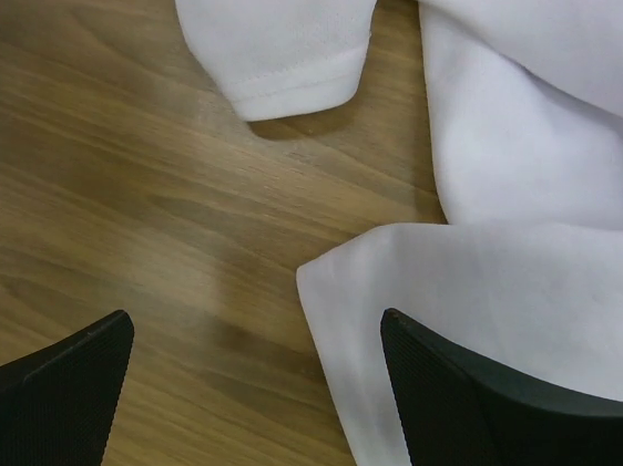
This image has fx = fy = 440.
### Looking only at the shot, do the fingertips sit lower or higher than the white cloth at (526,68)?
lower

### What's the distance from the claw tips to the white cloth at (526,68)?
~13.1 cm

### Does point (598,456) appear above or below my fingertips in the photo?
below

